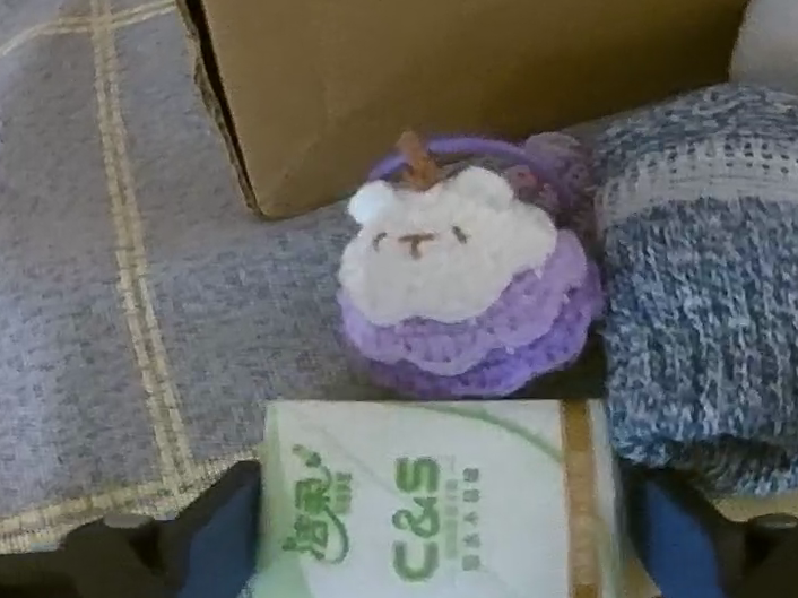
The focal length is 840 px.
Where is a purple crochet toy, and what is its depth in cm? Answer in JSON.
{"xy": [467, 293], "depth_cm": 14.2}
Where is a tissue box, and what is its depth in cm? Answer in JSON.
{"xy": [417, 528], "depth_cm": 13.1}
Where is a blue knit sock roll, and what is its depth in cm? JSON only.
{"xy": [737, 329], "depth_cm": 13.8}
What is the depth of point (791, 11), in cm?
16.5
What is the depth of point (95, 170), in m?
0.197
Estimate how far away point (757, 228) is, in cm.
14.3
